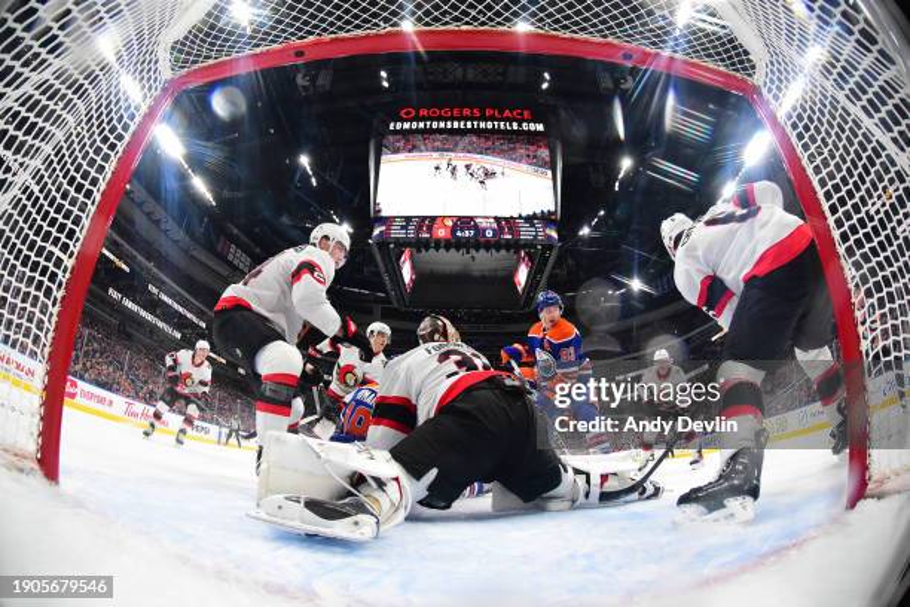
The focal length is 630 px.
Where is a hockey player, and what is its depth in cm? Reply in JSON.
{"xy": [446, 447], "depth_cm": 180.4}
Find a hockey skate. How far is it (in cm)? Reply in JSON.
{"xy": [320, 516], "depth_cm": 156.2}
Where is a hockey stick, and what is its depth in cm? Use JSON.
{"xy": [644, 476], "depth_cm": 232.3}
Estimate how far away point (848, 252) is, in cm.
196.9
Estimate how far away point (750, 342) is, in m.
2.098
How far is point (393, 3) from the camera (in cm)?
225.6
